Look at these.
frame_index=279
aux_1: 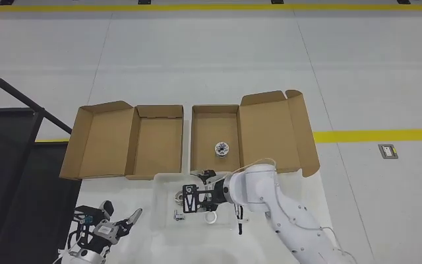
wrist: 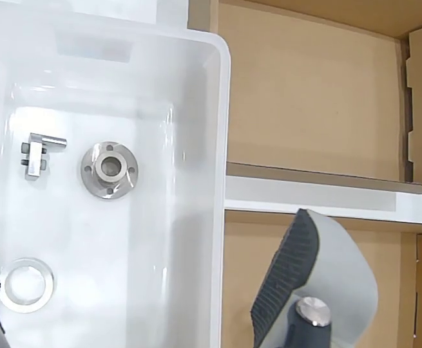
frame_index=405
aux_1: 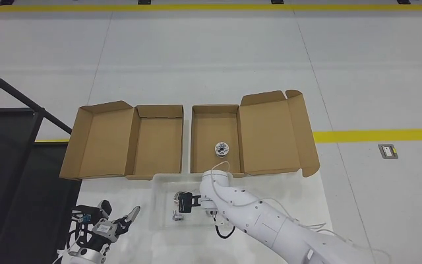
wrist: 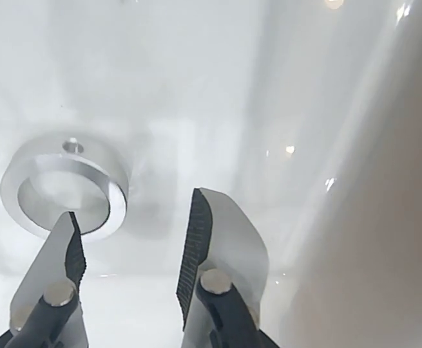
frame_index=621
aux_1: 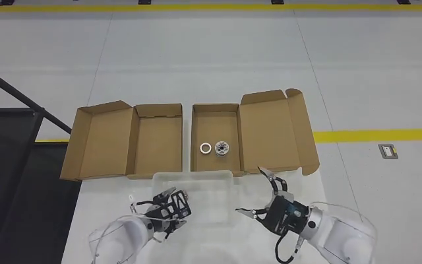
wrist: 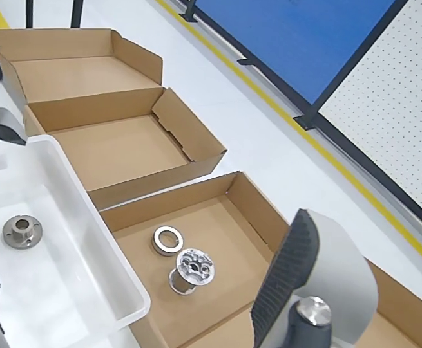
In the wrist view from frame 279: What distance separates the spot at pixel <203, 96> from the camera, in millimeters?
265
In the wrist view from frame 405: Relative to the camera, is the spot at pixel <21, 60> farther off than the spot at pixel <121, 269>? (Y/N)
N
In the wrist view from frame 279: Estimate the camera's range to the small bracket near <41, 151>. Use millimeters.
266
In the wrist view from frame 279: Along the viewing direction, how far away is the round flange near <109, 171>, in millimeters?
292
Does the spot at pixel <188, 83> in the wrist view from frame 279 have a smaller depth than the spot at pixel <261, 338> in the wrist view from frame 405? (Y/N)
N
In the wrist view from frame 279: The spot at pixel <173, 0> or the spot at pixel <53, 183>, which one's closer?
spot at pixel <53, 183>
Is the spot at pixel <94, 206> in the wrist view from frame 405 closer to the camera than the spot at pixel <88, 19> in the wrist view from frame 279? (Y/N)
Y
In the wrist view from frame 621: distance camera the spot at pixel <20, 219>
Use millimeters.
389
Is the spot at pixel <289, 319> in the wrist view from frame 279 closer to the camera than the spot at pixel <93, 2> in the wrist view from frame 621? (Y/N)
Y
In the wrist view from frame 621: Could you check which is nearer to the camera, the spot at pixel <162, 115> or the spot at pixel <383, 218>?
spot at pixel <162, 115>
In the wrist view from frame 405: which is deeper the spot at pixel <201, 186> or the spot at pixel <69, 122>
spot at pixel <201, 186>
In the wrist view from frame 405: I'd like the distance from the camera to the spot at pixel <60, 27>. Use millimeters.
95
